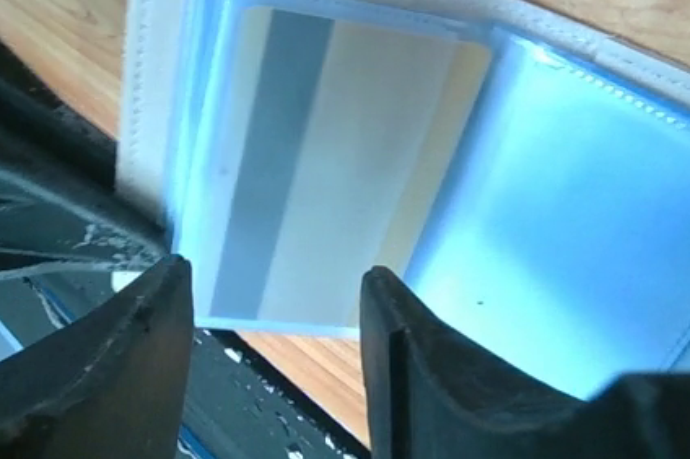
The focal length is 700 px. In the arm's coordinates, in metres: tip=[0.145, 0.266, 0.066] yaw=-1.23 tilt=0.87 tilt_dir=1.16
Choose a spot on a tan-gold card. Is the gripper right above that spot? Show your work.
Tan-gold card: at (352, 158)
Going straight down, the gripper lands at: (359, 230)
Error right in the image: about 0.002 m
Error up in the image: about 0.020 m
Image right, in the arm's axes = (cos(yaw), sin(yaw)) = (cos(-1.23), sin(-1.23)) = (0.334, -0.942)
Image up, in the arm's axes = (-sin(yaw), cos(yaw)) = (0.942, 0.334)
Move = error right * image right + error up * image up = 0.002 * (0.334, -0.942) + 0.020 * (0.942, 0.334) = (0.020, 0.005) m
Target = tip + move = (0.145, 0.266) + (0.020, 0.005) = (0.165, 0.271) m
Distance to move = sqrt(0.020^2 + 0.005^2) = 0.021 m
Lined up (within 0.02 m)? 0.021 >= 0.02, so no
